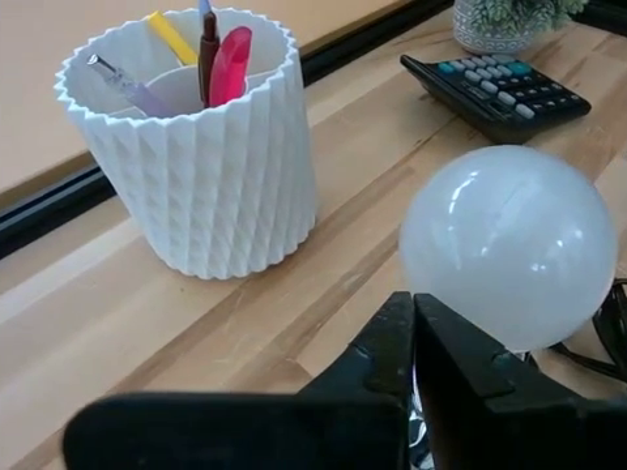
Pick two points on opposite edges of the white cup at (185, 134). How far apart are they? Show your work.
Physical size: about 13.4 cm
Endpoints: (174, 56), (206, 278)
Apparent size = sqrt((206 - 174)^2 + (278 - 56)^2) = 224 px
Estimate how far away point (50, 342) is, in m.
0.236
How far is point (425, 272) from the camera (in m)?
0.111
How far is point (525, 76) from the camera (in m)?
0.397
